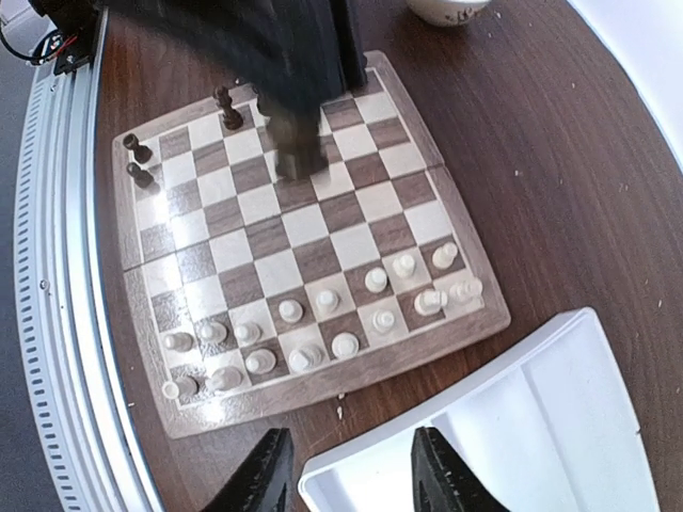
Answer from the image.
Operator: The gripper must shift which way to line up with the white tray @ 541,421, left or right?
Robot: right
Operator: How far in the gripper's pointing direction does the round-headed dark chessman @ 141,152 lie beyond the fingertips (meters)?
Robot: 0.231
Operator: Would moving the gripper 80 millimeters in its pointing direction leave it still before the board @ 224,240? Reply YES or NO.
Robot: YES.
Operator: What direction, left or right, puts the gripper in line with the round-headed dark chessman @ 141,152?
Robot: left
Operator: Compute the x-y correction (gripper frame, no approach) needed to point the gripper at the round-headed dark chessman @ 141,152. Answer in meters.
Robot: 0.188 left; 0.058 up
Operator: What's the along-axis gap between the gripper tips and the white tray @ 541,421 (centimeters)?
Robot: 11.8
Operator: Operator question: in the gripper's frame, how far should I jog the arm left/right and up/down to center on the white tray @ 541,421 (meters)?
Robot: 0.167 right; 0.152 down
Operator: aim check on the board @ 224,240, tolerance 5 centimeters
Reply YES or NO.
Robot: NO.
